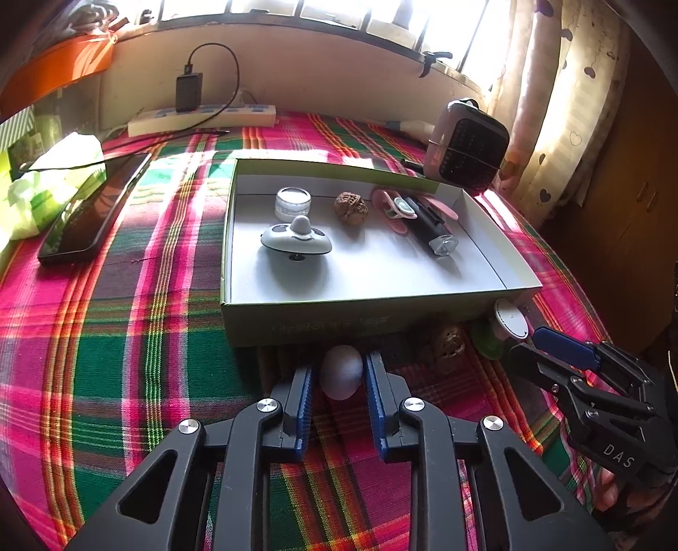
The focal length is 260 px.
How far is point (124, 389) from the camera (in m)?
0.09
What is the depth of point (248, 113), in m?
0.32
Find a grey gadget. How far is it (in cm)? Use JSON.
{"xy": [295, 237], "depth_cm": 14.9}
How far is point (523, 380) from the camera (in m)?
0.15
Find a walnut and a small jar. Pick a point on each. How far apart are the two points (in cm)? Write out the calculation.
Walnut: at (350, 207), depth ≈ 19.1 cm
Small jar: at (293, 201), depth ≈ 18.2 cm
Gap across the image ≈ 4.2 cm
Depth gap = 19.1 - 18.2 = 0.9 cm
Distance = √(gap across the image² + depth gap²) = √(4.2² + 0.9²) = 4.3 cm
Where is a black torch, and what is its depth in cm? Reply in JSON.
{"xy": [428, 224], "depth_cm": 21.0}
